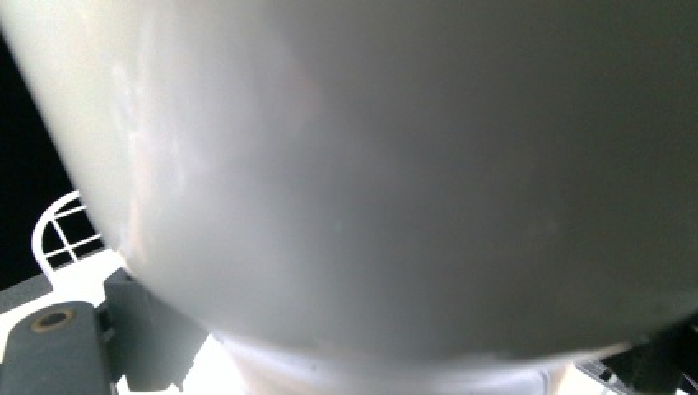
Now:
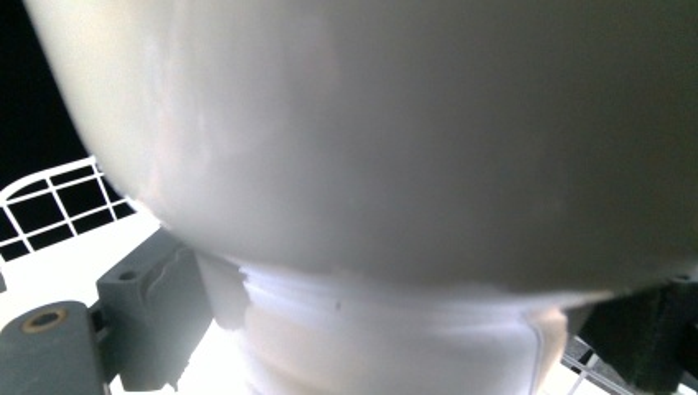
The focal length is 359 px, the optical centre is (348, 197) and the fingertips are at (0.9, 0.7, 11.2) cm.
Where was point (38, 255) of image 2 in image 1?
[81, 265]
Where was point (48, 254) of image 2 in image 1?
[90, 263]
